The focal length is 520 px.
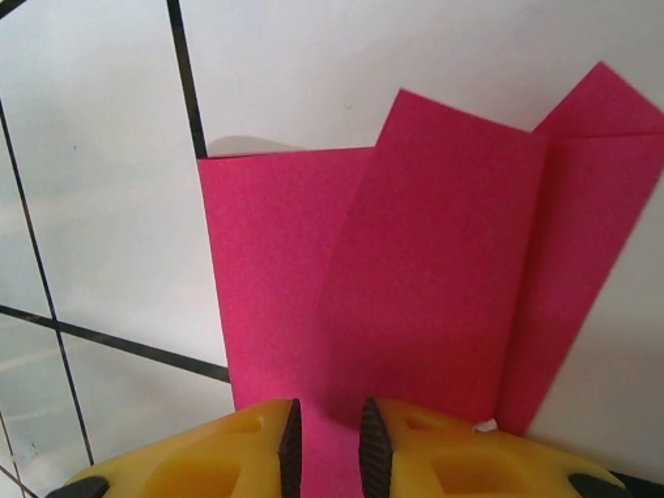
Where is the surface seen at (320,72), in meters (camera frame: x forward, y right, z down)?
(0.081, -0.002, -0.028)

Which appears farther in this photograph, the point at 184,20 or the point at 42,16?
the point at 42,16

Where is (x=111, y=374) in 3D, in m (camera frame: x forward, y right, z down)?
(0.161, -0.069, 0.039)

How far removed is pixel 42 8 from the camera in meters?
0.130

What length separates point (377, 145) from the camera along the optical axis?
78 millimetres

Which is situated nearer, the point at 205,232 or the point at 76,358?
the point at 205,232

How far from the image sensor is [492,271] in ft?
0.233

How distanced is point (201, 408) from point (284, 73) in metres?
0.087

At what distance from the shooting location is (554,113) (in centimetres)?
6.2

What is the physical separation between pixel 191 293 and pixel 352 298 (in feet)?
0.161

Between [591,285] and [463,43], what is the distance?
35 mm

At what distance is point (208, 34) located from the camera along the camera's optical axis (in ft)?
0.311

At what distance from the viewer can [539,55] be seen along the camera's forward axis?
0.061 metres

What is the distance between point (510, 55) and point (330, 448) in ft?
0.249

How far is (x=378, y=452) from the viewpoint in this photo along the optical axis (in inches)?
3.16

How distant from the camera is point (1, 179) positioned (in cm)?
17.8

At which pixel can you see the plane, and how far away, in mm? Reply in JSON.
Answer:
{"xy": [431, 279], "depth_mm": 77}

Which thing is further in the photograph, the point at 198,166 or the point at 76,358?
the point at 76,358
